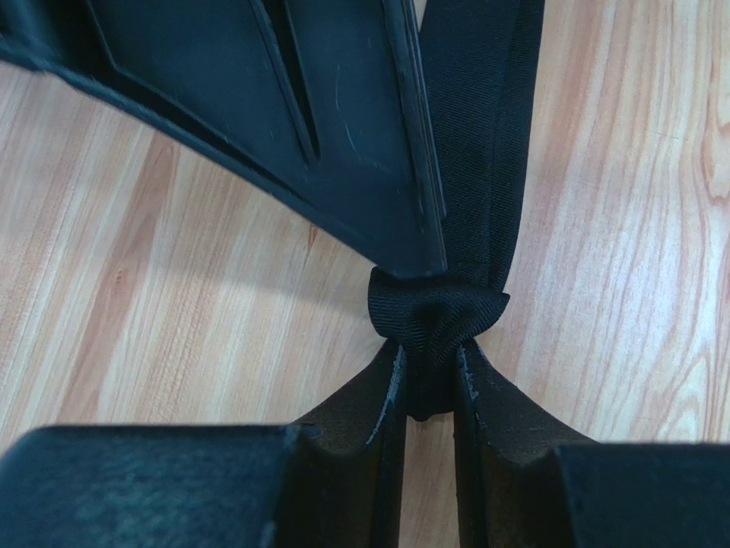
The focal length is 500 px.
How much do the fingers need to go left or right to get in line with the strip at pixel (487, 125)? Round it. 0.02 m to the right.
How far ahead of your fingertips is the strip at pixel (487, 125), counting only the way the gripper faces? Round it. About 0.06 m.
